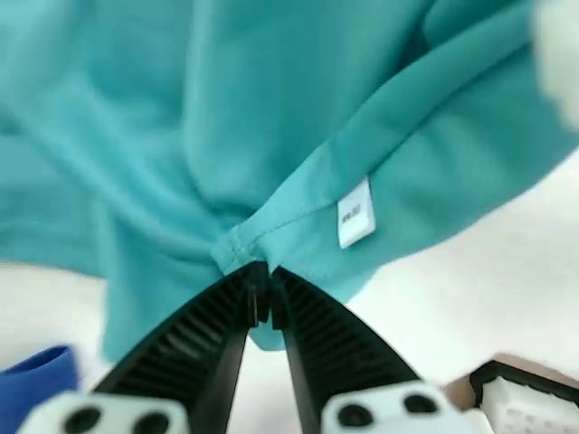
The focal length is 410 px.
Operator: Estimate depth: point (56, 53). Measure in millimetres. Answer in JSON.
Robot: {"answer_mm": 147}
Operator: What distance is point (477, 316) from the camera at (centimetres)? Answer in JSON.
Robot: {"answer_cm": 19.2}
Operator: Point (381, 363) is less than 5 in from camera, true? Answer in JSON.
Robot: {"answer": true}
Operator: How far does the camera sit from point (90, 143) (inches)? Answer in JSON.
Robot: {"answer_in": 6.3}
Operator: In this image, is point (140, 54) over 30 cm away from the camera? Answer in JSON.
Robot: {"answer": false}
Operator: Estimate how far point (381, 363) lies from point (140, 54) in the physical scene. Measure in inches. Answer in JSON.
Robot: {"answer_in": 5.2}
